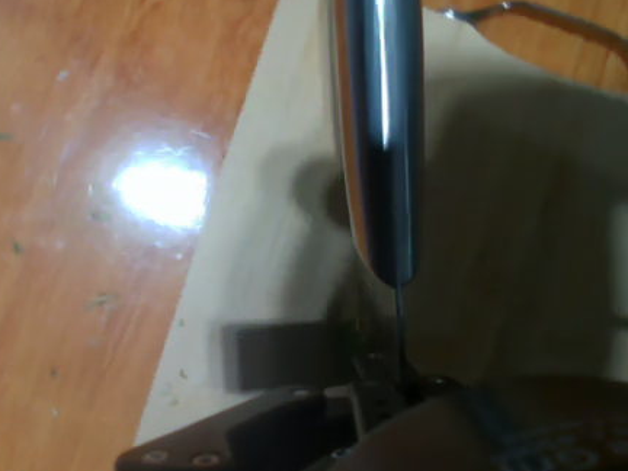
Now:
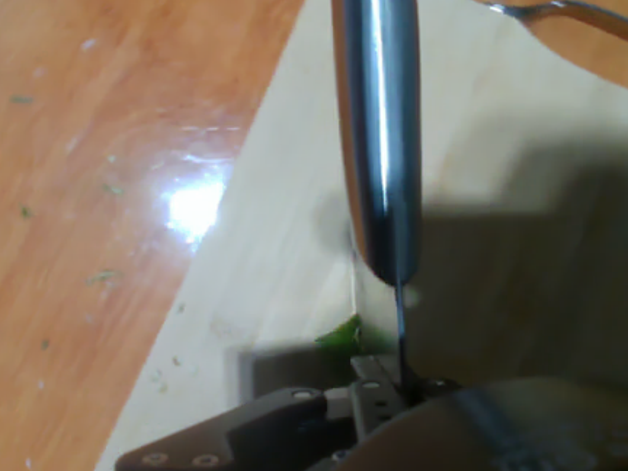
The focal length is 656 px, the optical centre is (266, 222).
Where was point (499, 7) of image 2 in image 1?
[450, 13]
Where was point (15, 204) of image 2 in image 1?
[6, 239]
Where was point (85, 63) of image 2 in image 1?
[60, 95]
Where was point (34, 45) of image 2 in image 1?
[7, 82]
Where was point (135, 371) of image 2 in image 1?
[143, 386]
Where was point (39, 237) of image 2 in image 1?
[35, 269]
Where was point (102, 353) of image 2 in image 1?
[109, 374]
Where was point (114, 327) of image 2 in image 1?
[117, 348]
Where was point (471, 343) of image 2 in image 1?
[454, 325]
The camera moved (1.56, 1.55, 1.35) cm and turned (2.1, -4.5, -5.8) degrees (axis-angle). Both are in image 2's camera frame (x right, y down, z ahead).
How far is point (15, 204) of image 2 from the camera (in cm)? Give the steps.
Same point in image 1: (6, 239)
Lens distortion: small
Without the rotation = (6, 239) rotated by (-2.1, 4.5, 5.8) degrees = (62, 239)
Parallax in x = 62 - 15 = 47 px
Pixels from centre = 62 - 266 = -204 px
Depth = (focal length * move right - pixels from centre * move ahead) / parallax = (656 * 1.56 - (-204) * 1.35) / 47 = (1023.36 - (-275.4)) / 47 = 1298.76 / 47 = 27.6 cm
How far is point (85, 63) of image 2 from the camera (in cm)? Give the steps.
Same point in image 1: (60, 95)
Lens distortion: small
Without the rotation = (60, 95) rotated by (-2.1, 4.5, 5.8) degrees = (129, 105)
Parallax in x = 129 - 85 = 44 px
Pixels from centre = 129 - 266 = -137 px
Depth = (focal length * move right - pixels from centre * move ahead) / parallax = (656 * 1.56 - (-137) * 1.35) / 44 = (1023.36 - (-184.95)) / 44 = 1208.31 / 44 = 27.5 cm
